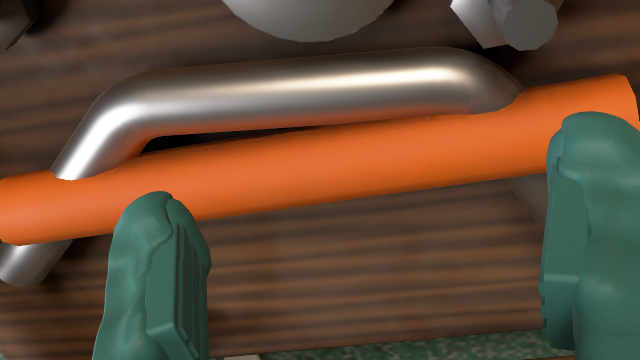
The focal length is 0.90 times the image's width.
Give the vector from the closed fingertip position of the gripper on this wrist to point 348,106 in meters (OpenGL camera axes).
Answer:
(0.005, 0.040, -0.165)

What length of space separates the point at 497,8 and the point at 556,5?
40mm

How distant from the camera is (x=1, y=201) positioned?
0.334 metres

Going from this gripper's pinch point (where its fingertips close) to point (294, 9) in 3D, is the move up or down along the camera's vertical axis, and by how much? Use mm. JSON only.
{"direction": "up", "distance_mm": 83}

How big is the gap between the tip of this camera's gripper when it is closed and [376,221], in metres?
0.252

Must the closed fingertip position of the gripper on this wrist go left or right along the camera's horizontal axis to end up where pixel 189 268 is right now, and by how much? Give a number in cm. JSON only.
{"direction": "left", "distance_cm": 3.5}

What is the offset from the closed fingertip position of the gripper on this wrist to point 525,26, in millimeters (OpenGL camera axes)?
(74, 65, -110)

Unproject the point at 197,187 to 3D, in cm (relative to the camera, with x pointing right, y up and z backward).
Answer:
(-6.6, -0.4, -31.0)

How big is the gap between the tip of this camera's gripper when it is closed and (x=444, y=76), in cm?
17.1

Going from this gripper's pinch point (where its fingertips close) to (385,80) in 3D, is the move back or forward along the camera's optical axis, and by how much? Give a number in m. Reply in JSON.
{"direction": "forward", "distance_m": 0.158}

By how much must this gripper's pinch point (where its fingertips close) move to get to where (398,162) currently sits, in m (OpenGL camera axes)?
(0.030, 0.012, -0.166)

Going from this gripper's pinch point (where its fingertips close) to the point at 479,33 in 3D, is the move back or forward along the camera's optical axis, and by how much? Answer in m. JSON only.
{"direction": "forward", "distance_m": 0.152}

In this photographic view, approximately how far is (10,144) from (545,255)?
0.358 meters

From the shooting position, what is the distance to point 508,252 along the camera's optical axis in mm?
379

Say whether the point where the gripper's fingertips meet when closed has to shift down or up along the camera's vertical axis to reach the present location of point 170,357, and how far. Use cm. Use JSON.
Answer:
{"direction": "down", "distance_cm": 2.7}

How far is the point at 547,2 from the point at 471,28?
0.165 ft

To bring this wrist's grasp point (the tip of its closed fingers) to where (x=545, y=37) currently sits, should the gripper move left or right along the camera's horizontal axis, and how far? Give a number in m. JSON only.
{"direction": "right", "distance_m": 0.082}

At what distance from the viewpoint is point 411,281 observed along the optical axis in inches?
15.76

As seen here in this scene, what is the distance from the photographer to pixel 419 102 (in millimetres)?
283

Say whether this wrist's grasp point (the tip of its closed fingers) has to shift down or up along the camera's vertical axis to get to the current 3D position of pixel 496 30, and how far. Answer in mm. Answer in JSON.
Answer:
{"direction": "up", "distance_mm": 73}
